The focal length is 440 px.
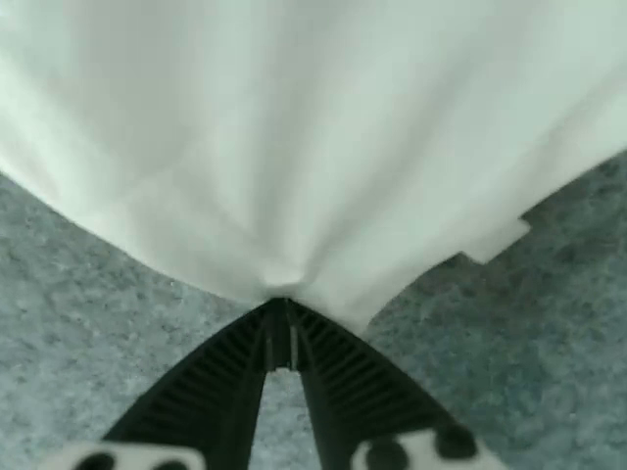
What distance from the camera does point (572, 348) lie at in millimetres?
149

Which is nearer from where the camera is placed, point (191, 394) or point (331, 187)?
point (191, 394)

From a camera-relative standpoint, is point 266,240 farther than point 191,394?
Yes

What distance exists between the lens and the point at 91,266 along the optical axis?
0.399 feet

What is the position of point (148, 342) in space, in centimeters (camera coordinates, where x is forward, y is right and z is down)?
(13.6, -5.0, 3.2)

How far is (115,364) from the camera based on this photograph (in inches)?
5.49

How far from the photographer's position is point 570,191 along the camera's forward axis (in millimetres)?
123

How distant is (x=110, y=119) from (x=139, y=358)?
7.3 cm

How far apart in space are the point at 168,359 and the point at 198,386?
0.116 feet

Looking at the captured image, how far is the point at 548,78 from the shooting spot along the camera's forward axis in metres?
0.12

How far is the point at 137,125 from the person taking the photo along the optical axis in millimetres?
126

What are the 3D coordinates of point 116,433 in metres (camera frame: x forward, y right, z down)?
(0.093, -0.041, 0.041)

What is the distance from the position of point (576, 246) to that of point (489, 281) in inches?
1.03

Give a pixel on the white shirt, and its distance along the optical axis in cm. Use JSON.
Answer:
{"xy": [294, 147], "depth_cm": 13.0}

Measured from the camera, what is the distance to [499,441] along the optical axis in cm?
16.3

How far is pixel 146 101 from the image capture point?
123 mm

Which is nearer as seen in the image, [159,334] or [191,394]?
[191,394]

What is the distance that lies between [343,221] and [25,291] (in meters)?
0.09
